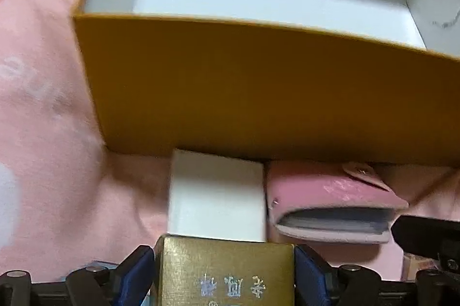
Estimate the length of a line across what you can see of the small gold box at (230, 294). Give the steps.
Real span ~ 5.1 cm
Edges: (152, 294), (294, 295)
Apparent span = sqrt((294 - 152)**2 + (295 - 294)**2) = 142 px
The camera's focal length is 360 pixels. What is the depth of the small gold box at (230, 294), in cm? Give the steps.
Depth = focal length * real span / apparent span = 360 * 5.1 / 142 = 12.9 cm
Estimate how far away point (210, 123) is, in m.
0.216
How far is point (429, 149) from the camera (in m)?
0.246
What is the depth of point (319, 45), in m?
0.154
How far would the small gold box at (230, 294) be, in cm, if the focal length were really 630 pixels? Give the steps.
Depth = focal length * real span / apparent span = 630 * 5.1 / 142 = 22.6 cm
